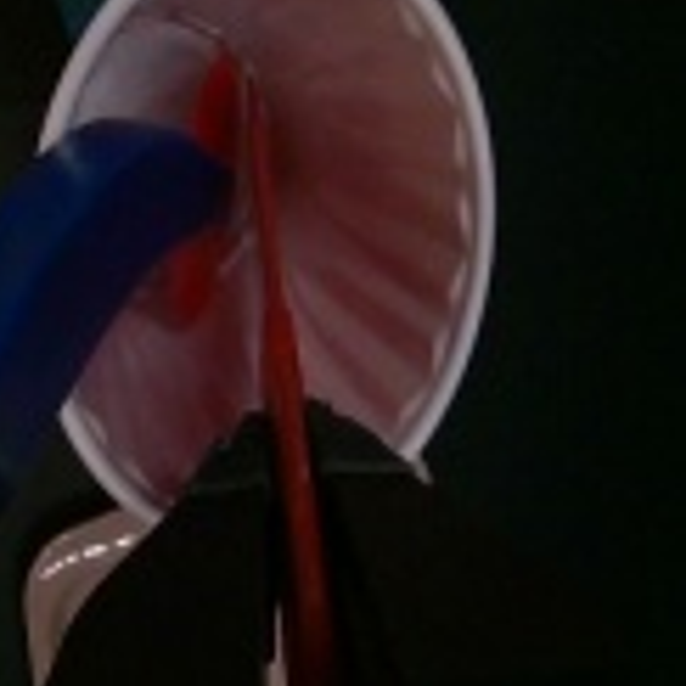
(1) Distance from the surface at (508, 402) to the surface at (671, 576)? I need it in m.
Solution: 0.13 m
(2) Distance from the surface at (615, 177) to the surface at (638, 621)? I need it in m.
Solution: 0.16 m
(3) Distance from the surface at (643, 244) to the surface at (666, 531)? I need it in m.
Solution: 0.11 m
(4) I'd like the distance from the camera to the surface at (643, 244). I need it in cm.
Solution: 37 cm
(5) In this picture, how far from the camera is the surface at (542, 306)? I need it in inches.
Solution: 14 in
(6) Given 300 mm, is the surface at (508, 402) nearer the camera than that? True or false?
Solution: false
